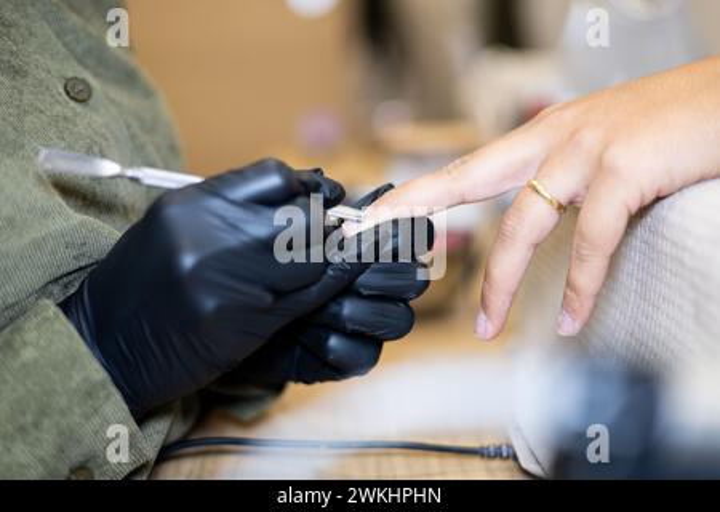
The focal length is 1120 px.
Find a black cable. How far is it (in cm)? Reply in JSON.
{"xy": [333, 447], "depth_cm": 53.8}
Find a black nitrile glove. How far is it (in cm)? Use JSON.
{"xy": [202, 285], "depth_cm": 42.5}
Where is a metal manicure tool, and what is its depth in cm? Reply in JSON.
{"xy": [146, 176], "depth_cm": 48.4}
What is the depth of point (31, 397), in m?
0.437
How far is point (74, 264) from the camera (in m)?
0.472
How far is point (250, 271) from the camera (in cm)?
43.1
